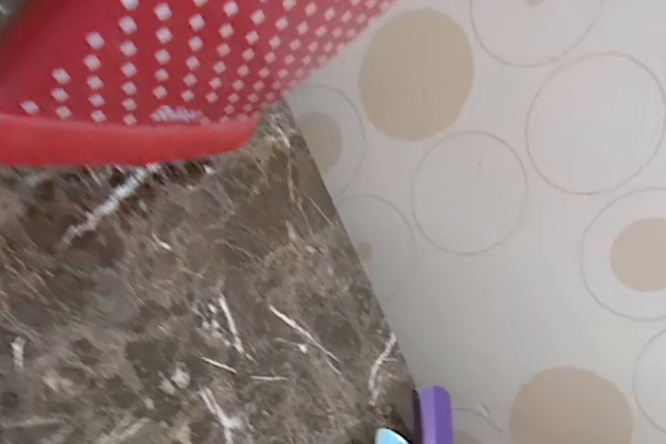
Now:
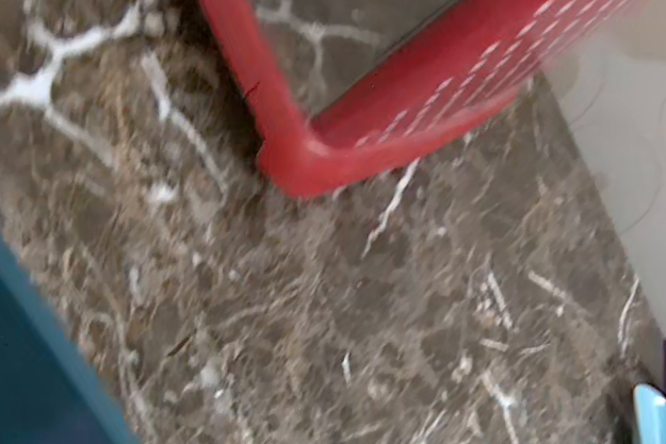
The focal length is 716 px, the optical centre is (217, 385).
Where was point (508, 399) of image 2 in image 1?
[232, 421]
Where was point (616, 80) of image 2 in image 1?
[373, 154]
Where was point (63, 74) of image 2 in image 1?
out of view
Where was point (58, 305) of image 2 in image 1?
out of view
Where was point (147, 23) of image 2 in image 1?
out of view
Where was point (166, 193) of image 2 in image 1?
out of view
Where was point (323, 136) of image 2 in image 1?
out of view
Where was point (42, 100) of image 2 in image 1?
out of view
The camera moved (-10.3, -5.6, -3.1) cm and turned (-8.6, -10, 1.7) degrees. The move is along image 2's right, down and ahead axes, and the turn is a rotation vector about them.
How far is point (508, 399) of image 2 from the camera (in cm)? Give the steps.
Same point in image 1: (232, 421)
Lens distortion: small
Corrected for the turn = (232, 421) rotated by (8.6, 10, -1.7) degrees = (359, 310)
Parallax in x = 359 - 508 = -149 px
Pixels from centre = 359 - 217 = 142 px
Depth = (focal length * move right - pixels from centre * move ahead) / parallax = (716 * (-10.3) - 142 * (-3.1)) / (-149) = (-7374.8 - (-440.2)) / (-149) = -6934.6 / (-149) = 46.5 cm
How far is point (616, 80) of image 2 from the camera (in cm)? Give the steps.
Same point in image 1: (373, 154)
Lens distortion: small, but non-square pixels can throw off triangulation
Estimated depth: about 65.2 cm
